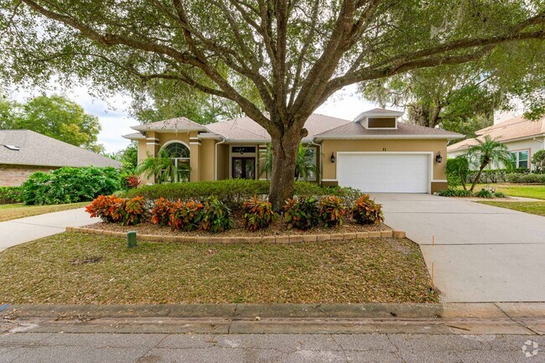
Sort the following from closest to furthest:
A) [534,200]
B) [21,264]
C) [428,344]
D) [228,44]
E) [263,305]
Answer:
[428,344]
[263,305]
[21,264]
[228,44]
[534,200]

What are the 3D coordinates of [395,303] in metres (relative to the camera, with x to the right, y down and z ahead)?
(1.45, 1.43, 2.96)

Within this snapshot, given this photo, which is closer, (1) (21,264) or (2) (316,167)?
(1) (21,264)

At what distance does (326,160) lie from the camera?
12.5 metres

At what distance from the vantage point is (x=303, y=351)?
2.24 meters

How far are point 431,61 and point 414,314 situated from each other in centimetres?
534

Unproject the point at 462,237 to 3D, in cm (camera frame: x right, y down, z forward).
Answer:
(391, 116, 516)

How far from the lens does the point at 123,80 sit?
691 centimetres

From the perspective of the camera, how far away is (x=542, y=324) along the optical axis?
2607 millimetres

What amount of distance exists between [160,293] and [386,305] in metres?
2.75

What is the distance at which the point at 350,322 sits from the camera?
271cm

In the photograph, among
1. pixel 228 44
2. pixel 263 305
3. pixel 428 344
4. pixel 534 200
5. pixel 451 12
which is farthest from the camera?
pixel 534 200

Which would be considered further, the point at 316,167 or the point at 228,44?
the point at 316,167

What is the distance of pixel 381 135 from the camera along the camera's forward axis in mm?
11938

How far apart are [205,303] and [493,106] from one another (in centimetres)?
1019

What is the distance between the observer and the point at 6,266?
13.4 ft

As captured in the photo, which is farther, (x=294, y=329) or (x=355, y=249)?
(x=355, y=249)

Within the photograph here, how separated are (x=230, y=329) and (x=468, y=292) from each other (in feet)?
9.73

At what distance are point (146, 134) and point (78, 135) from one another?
70.2ft

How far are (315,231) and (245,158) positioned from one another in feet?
34.7

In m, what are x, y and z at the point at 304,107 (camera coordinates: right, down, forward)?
(0.72, -1.64, 5.59)

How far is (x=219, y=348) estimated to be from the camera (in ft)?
7.50

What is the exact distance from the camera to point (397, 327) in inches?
103
